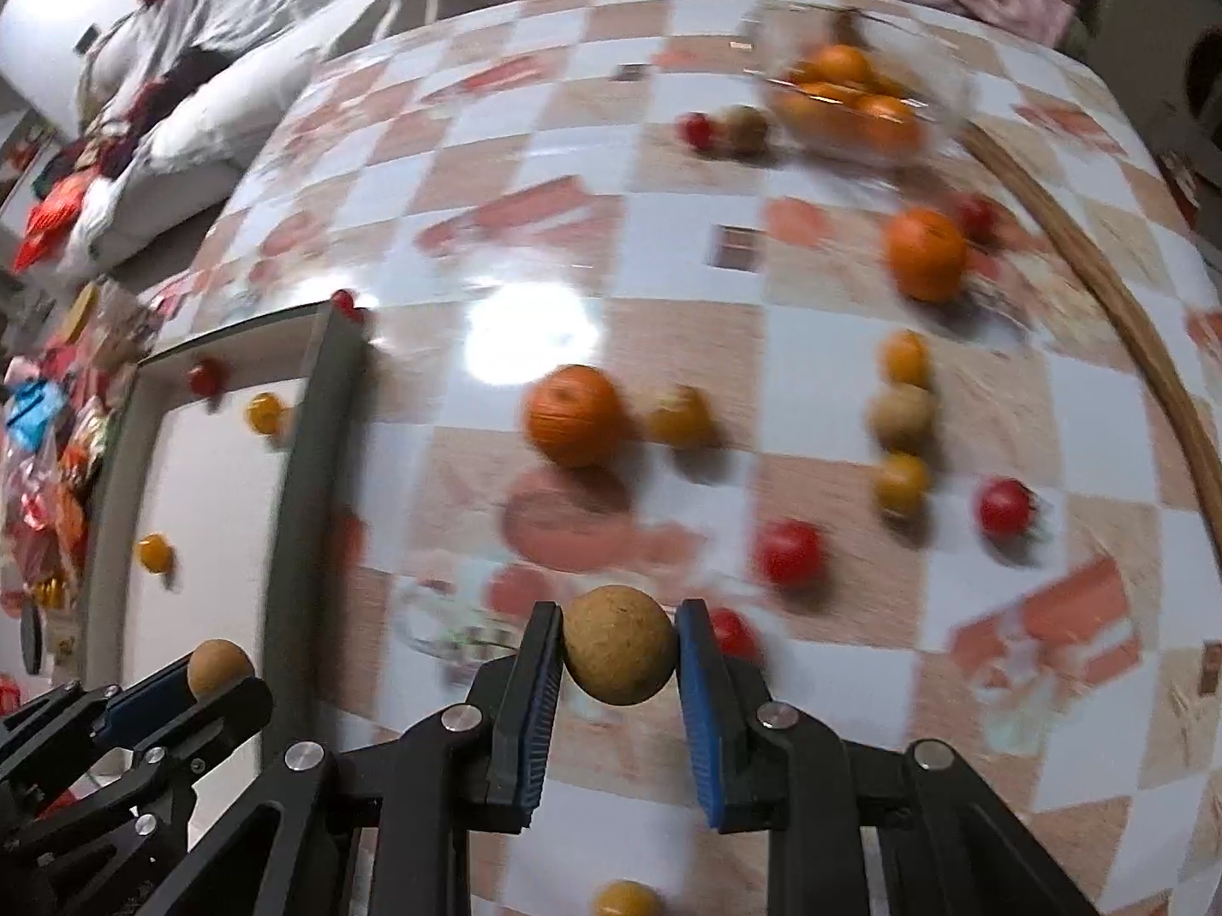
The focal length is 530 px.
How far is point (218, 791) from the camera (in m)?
0.180
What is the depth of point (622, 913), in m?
0.131
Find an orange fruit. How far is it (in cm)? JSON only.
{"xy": [926, 246], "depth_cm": 16.1}
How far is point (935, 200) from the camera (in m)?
0.197
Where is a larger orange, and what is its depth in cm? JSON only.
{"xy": [574, 409], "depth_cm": 16.9}
